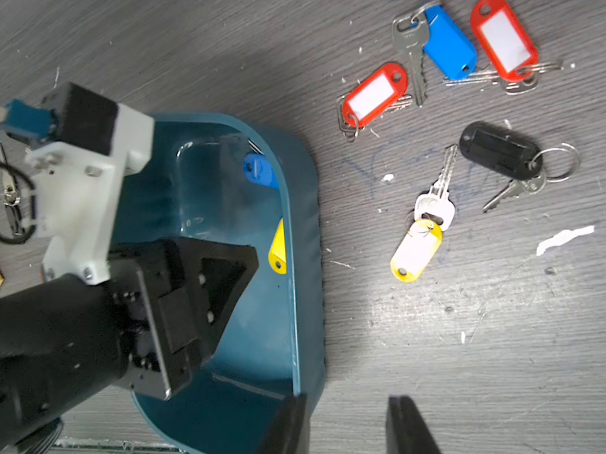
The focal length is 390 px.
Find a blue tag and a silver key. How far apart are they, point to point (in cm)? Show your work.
Blue tag: at (450, 47), depth ≈ 23.1 cm
Silver key: at (411, 29), depth ≈ 23.9 cm
Offset across the image ≈ 2.5 cm
Depth offset = 23.9 - 23.1 = 0.8 cm
Total distance = sqrt(offset across the image^2 + depth offset^2) = sqrt(2.5^2 + 0.8^2) = 2.6 cm
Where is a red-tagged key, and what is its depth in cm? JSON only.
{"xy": [511, 51], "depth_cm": 22.0}
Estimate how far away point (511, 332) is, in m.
0.258
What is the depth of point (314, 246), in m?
0.276
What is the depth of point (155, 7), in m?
0.321
